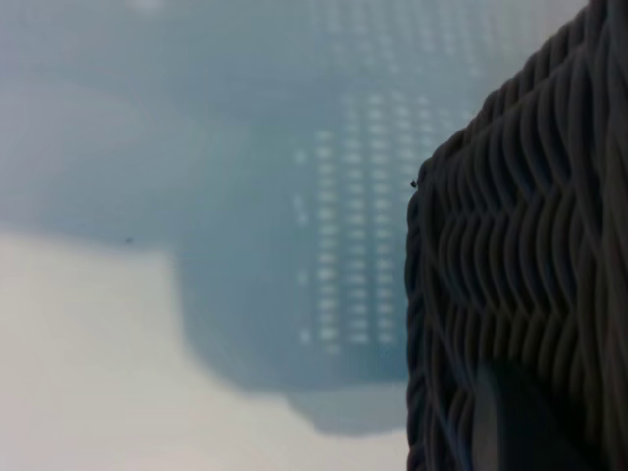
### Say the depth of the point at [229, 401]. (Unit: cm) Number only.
21

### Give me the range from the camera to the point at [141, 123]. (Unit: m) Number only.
0.20

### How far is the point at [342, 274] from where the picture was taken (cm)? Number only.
23

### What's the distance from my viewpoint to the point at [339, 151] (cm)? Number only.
23

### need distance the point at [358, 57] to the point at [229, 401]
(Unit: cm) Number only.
16

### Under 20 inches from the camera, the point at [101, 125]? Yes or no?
yes

